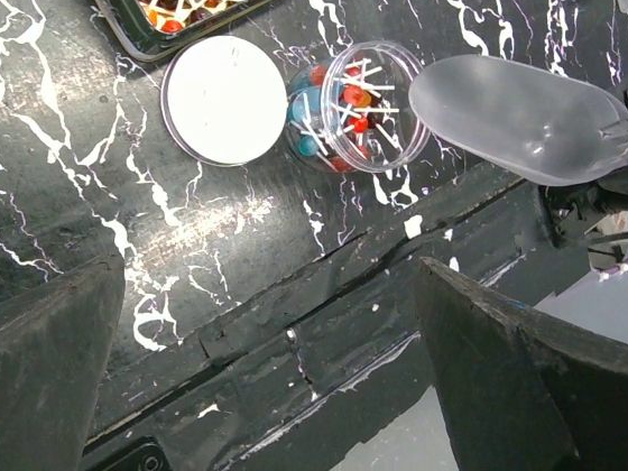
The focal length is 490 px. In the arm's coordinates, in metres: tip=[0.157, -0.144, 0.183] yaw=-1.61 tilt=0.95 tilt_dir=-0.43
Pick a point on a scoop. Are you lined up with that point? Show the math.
Scoop: at (535, 120)
Where the gripper would land if lowered vertically: (139, 228)
Gap right in the image ≈ 0.184 m
Gap up in the image ≈ 0.062 m
Image right, in the arm's axes = (cos(yaw), sin(yaw)) = (cos(-1.61), sin(-1.61)) = (-0.039, -0.999)
Image up, in the arm's axes = (-sin(yaw), cos(yaw)) = (0.999, -0.039)
Move = gap right × image right + gap up × image up = 0.184 × (-0.039, -0.999) + 0.062 × (0.999, -0.039) = (0.055, -0.186) m
Target = tip + move = (0.157, -0.144) + (0.055, -0.186) = (0.212, -0.330) m
Length of the move = √(0.055² + (-0.186)²) = 0.194 m
Lined up (within 0.02 m)? 0.194 ≥ 0.02, so no
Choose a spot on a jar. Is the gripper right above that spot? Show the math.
Jar: at (370, 120)
Where the gripper would land if lowered vertically: (139, 228)
Gap right in the image ≈ 0.166 m
Gap up in the image ≈ 0.077 m
Image right, in the arm's axes = (cos(yaw), sin(yaw)) = (cos(-1.61), sin(-1.61)) = (-0.039, -0.999)
Image up, in the arm's axes = (-sin(yaw), cos(yaw)) = (0.999, -0.039)
Move = gap right × image right + gap up × image up = 0.166 × (-0.039, -0.999) + 0.077 × (0.999, -0.039) = (0.070, -0.169) m
Target = tip + move = (0.157, -0.144) + (0.070, -0.169) = (0.227, -0.313) m
Length of the move = √(0.070² + (-0.169)²) = 0.183 m
Lined up (within 0.02 m)? 0.183 ≥ 0.02, so no
